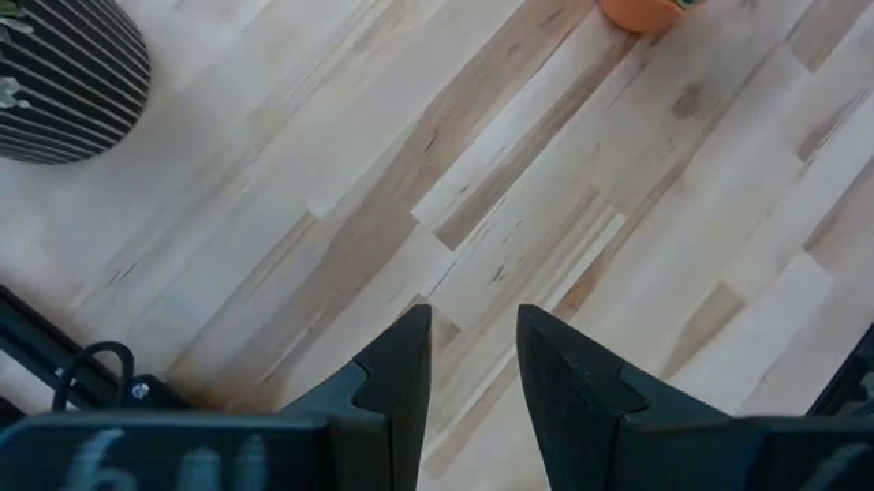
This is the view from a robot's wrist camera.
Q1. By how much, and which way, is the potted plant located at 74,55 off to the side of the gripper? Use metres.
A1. left: 0.204 m

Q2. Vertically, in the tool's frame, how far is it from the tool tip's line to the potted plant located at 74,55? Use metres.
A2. up: 0.073 m

